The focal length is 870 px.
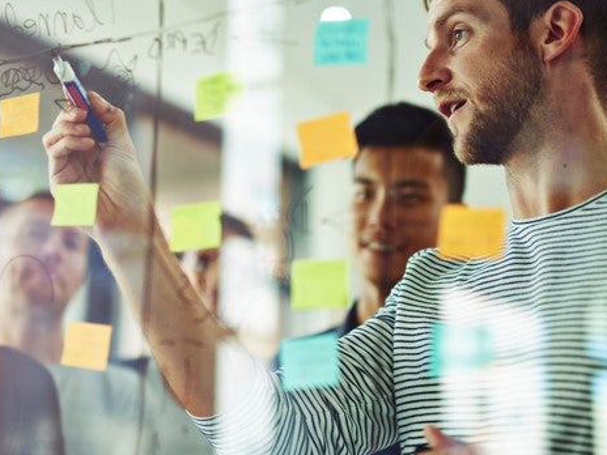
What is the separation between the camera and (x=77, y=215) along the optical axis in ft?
4.11

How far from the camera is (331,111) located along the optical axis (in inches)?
46.3

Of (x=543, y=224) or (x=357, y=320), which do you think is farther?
(x=357, y=320)

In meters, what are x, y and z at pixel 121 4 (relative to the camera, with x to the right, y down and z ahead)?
(-0.28, -0.34, 1.30)

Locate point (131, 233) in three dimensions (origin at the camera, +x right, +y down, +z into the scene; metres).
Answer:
(-0.24, 0.01, 1.21)

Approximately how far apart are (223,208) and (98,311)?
25 centimetres

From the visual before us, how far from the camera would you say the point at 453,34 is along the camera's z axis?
102 cm

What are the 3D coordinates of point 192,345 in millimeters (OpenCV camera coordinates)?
(-139, 149, 1095)

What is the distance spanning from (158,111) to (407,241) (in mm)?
414

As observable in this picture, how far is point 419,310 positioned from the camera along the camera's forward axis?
1.04m

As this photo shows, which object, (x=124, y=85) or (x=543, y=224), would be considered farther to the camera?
(x=124, y=85)

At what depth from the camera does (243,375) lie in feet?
3.42

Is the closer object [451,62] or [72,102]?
[451,62]

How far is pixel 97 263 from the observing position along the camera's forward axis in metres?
1.29

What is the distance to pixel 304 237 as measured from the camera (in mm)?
1173

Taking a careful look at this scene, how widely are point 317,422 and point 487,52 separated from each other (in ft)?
1.54

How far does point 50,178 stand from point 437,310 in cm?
61

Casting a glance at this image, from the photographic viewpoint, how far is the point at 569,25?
0.96 meters

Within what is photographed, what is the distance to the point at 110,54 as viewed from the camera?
129cm

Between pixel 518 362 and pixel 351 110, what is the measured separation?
1.36 ft

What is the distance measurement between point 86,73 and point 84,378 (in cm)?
45
